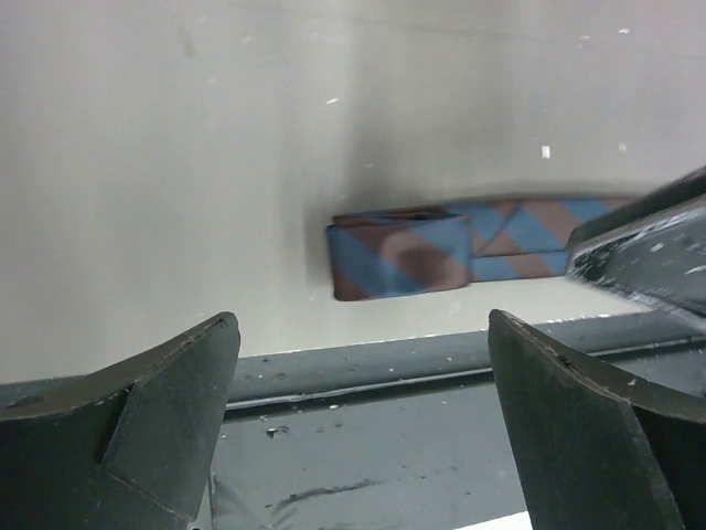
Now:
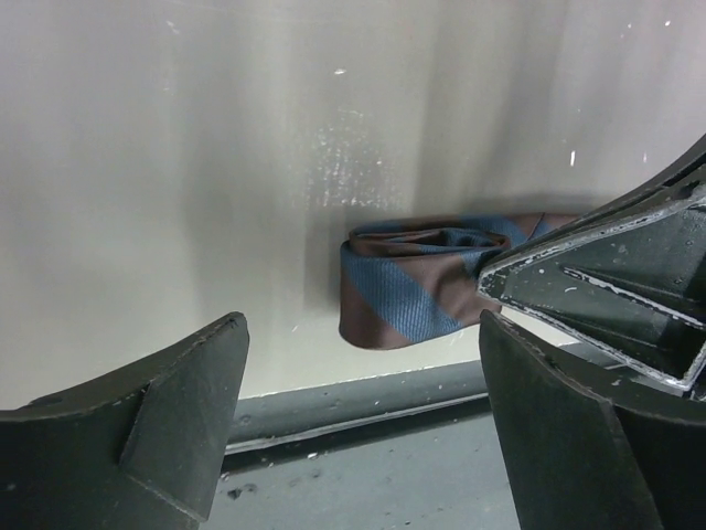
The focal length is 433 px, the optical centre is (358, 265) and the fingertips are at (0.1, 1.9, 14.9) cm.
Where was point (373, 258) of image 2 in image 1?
[352, 233]
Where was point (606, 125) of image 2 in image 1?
[577, 121]
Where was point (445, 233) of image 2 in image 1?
[418, 216]
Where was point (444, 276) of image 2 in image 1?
[414, 249]
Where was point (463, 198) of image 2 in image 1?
[441, 188]
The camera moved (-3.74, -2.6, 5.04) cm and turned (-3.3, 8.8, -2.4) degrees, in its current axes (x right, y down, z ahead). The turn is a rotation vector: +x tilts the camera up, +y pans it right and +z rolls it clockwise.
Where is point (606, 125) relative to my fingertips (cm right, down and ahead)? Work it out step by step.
Match in image 1: (577, 121)
Lens distortion: small
With the camera's turn undone = (577, 121) rotated by (3.3, -8.8, 2.4) degrees = (508, 111)
Shift in x = 508 − 606 = -98 px
Pixels from centre = 508 − 358 = 150 px
Depth = (focal length × move right − pixels from centre × move ahead) ÷ shift = (433 × (-3.74) − 150 × 5.04) ÷ (-98) = (-1619.42 − 756) ÷ (-98) = -2375.42 ÷ (-98) = 24.2 cm
Right of the camera ≈ 14.0 cm
Down from the camera ≈ -8.0 cm
Offset = (right, down, depth) − fingertips = (14.0, -8.0, 24.2) − (0.1, 1.9, 14.9) = (13.9, -9.9, 9.3) cm
Is that point where the fingertips would close? no
